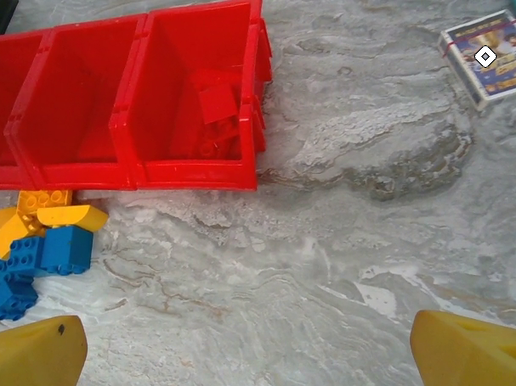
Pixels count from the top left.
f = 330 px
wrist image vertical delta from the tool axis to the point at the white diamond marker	Up by 0.066 m.
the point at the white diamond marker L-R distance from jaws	Right by 0.218 m.
